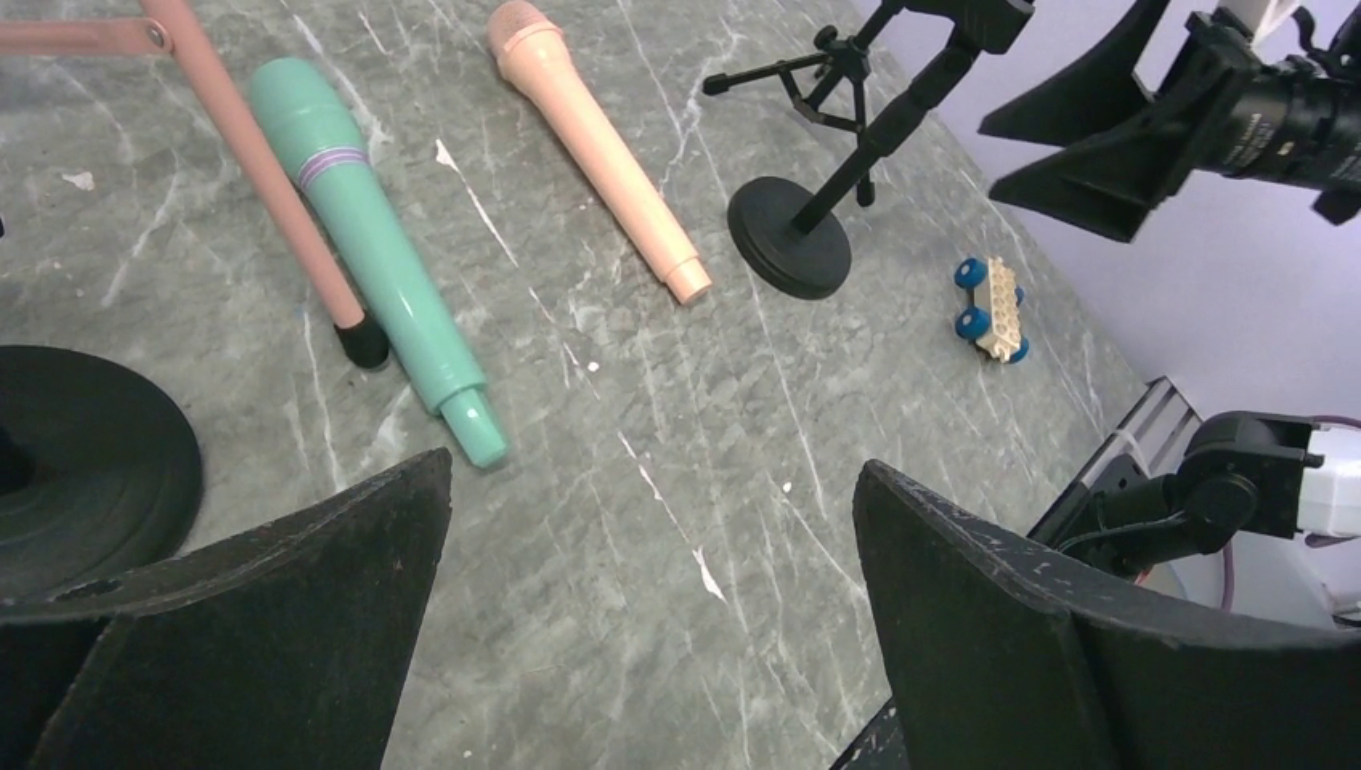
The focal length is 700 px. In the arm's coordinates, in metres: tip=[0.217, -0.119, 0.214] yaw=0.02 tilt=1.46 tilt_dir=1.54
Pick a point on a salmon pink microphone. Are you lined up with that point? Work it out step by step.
Salmon pink microphone: pixel (536, 68)
Spot straight below the gripper: (452, 649)
Offset right in the picture ~ -0.022 m, ignoring height (the point only appears right of the landing spot because of the viewpoint)
Offset up in the picture ~ 0.355 m
Picture right, in the arm's axes = (cos(yaw), sin(yaw)) = (cos(0.02), sin(0.02)) = (1.000, 0.020)
Picture up, in the arm's axes = (-sin(yaw), cos(yaw)) = (-0.020, 1.000)
Move = offset right * picture right + offset up * picture up = -0.022 * (1.000, 0.020) + 0.355 * (-0.020, 1.000) = (-0.029, 0.355) m
New position = tip + move = (0.217, -0.119) + (-0.029, 0.355) = (0.188, 0.236) m
Length of the move = sqrt((-0.029)**2 + 0.355**2) = 0.356 m
Lined up (within 0.02 m)? 0.356 >= 0.02, so no
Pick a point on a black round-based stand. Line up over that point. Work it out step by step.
Black round-based stand: pixel (801, 263)
Spot straight below the gripper: (452, 649)
Offset right in the picture ~ 0.199 m
Offset up in the picture ~ 0.295 m
Picture right, in the arm's axes = (cos(yaw), sin(yaw)) = (cos(0.02), sin(0.02)) = (1.000, 0.020)
Picture up, in the arm's axes = (-sin(yaw), cos(yaw)) = (-0.020, 1.000)
Move = offset right * picture right + offset up * picture up = 0.199 * (1.000, 0.020) + 0.295 * (-0.020, 1.000) = (0.193, 0.299) m
New position = tip + move = (0.217, -0.119) + (0.193, 0.299) = (0.410, 0.180) m
Length of the move = sqrt(0.193**2 + 0.299**2) = 0.356 m
Lined up already (within 0.02 m)? 0.356 >= 0.02, so no
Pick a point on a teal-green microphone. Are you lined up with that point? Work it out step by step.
Teal-green microphone: pixel (299, 111)
Spot straight below the gripper: (452, 649)
Offset right in the picture ~ -0.130 m
Offset up in the picture ~ 0.234 m
Picture right, in the arm's axes = (cos(yaw), sin(yaw)) = (cos(0.02), sin(0.02)) = (1.000, 0.020)
Picture up, in the arm's axes = (-sin(yaw), cos(yaw)) = (-0.020, 1.000)
Move = offset right * picture right + offset up * picture up = -0.130 * (1.000, 0.020) + 0.234 * (-0.020, 1.000) = (-0.135, 0.231) m
New position = tip + move = (0.217, -0.119) + (-0.135, 0.231) = (0.082, 0.112) m
Length of the move = sqrt((-0.135)**2 + 0.231**2) = 0.268 m
Lined up (within 0.02 m)? 0.268 >= 0.02, so no
